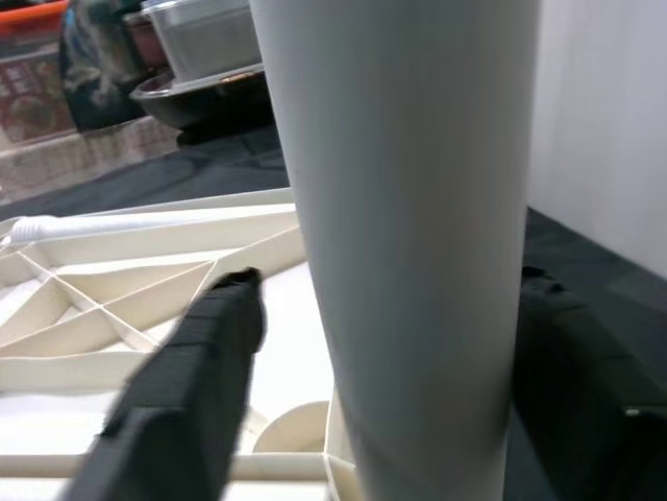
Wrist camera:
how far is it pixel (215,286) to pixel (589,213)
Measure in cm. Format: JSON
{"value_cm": 31.8}

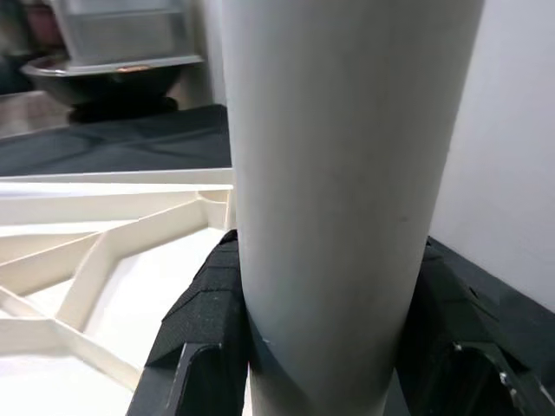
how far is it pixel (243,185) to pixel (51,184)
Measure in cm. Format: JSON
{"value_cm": 43.6}

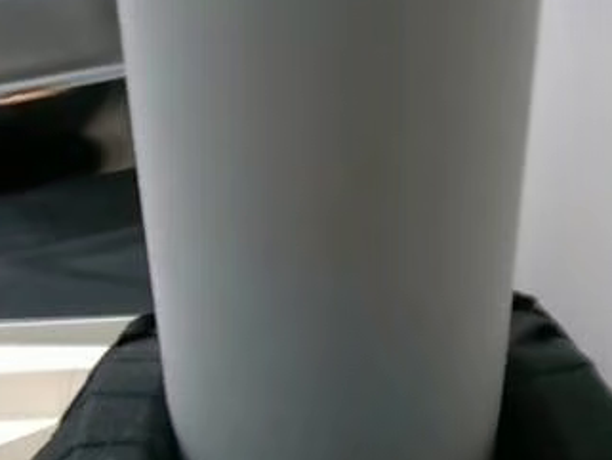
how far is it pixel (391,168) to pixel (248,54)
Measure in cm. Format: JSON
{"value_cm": 1.3}

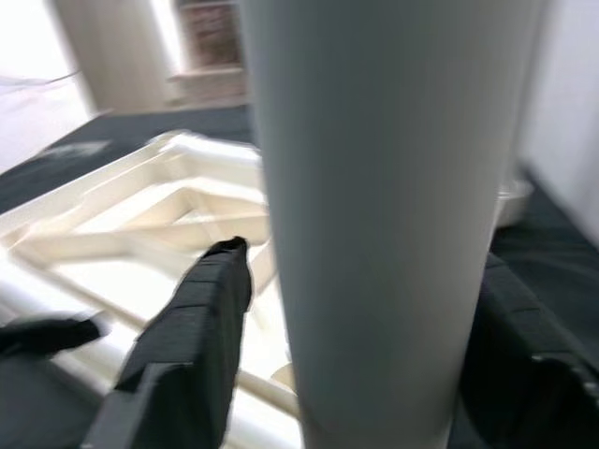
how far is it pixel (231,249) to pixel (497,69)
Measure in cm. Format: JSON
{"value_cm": 6.8}

